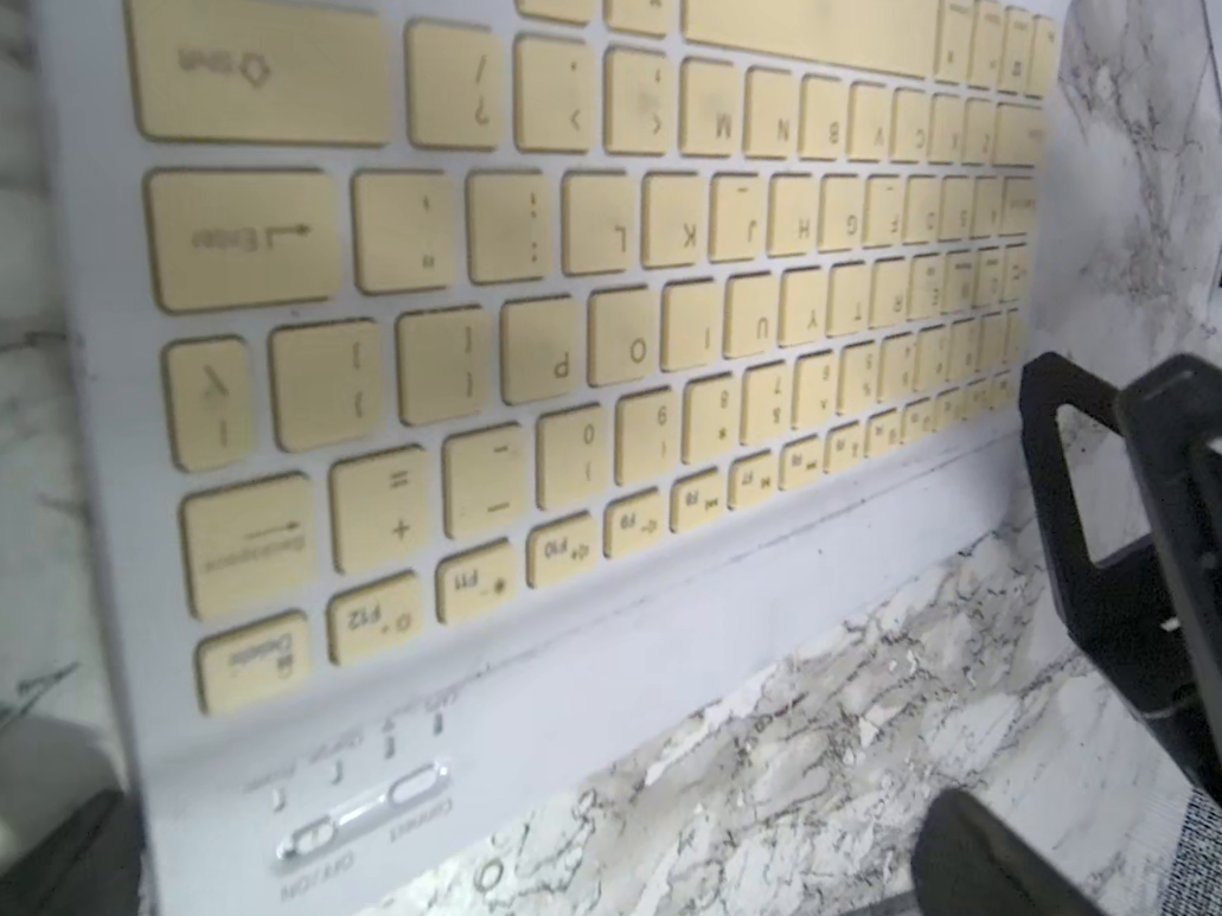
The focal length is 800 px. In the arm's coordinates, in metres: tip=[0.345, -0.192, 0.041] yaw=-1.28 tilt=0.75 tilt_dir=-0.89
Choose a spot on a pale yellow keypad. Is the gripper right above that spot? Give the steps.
Pale yellow keypad: at (244, 527)
Going straight down, the gripper lands at: (400, 723)
Offset right in the image ≈ -0.020 m
Offset up in the image ≈ 0.033 m
Image right, in the arm's axes = (cos(yaw), sin(yaw)) = (cos(-1.28), sin(-1.28)) = (0.287, -0.958)
Image up, in the arm's axes = (-sin(yaw), cos(yaw)) = (0.958, 0.287)
Move = offset right × image right + offset up × image up = -0.020 × (0.287, -0.958) + 0.033 × (0.958, 0.287) = (0.026, 0.029) m
New position = tip + move = (0.345, -0.192) + (0.026, 0.029) = (0.371, -0.163) m
Distance to move = √(0.026² + 0.029²) = 0.039 m
Lined up (within 0.02 m)? 0.039 ≥ 0.02, so no
